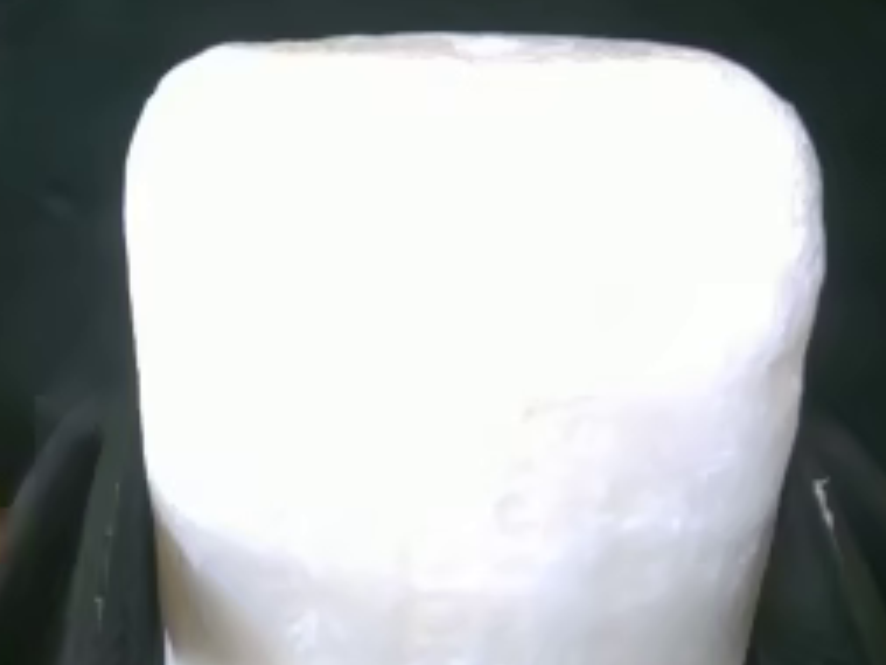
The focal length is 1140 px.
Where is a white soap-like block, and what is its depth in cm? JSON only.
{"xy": [478, 232], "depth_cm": 9.7}
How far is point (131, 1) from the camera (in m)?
0.188
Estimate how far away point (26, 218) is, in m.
0.203
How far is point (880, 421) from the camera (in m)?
0.181
